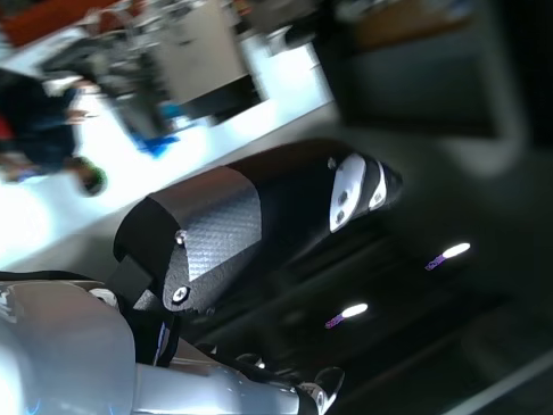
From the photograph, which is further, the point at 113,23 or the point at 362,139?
the point at 362,139

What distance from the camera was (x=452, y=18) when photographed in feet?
12.249

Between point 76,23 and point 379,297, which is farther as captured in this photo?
point 379,297

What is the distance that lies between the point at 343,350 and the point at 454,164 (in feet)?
6.333

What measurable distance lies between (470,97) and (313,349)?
257.6cm

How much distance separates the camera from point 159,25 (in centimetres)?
178.0

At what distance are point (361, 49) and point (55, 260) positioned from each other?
14.947 ft

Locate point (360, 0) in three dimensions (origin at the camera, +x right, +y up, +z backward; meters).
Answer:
(0.724, 1.809, -3.987)

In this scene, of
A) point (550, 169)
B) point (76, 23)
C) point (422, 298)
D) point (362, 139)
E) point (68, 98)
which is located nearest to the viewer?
point (76, 23)

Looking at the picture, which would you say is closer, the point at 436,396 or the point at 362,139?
the point at 436,396

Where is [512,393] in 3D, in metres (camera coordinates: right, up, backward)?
(1.691, -1.343, -3.273)

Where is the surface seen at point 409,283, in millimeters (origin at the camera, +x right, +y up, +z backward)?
(1294, -751, -4466)

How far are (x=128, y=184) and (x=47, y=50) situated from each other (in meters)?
4.623

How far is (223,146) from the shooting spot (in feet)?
19.535

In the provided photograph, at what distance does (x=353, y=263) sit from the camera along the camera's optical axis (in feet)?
16.109

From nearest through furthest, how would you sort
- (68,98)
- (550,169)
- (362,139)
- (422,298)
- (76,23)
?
1. (76,23)
2. (68,98)
3. (550,169)
4. (422,298)
5. (362,139)

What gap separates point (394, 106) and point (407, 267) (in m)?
1.682

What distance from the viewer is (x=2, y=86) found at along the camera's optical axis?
2.325 m

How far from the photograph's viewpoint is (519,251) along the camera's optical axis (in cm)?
376.6

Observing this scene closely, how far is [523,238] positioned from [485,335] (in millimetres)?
862

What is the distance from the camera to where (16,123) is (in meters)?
2.425

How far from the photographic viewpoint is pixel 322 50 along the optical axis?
537.4cm

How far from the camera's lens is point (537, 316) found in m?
3.810
